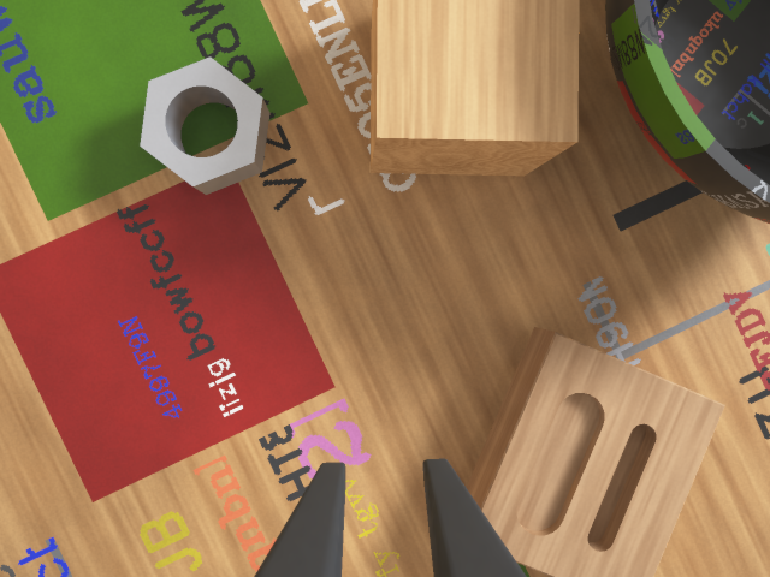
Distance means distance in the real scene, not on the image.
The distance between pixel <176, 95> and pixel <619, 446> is 16 cm.
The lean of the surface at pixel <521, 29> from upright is 90 degrees.
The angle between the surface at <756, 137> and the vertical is 90 degrees.
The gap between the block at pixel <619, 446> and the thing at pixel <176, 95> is 10 cm.
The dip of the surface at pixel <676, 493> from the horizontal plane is 0 degrees.
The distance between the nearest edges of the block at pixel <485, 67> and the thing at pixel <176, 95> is 3 cm.
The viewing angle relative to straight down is 3 degrees.
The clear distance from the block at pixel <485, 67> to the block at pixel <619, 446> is 5 cm.
